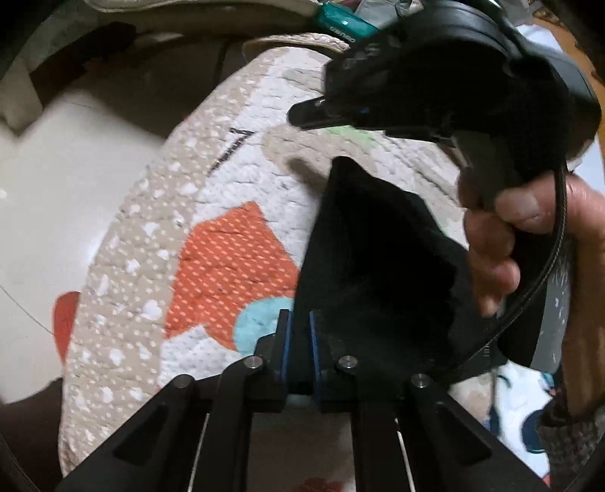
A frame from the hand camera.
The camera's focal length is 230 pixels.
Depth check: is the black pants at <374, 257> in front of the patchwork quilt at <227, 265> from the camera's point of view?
No
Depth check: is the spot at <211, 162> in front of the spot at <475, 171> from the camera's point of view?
No
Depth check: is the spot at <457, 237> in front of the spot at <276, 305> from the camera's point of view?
No
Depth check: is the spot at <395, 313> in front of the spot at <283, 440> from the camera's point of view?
No
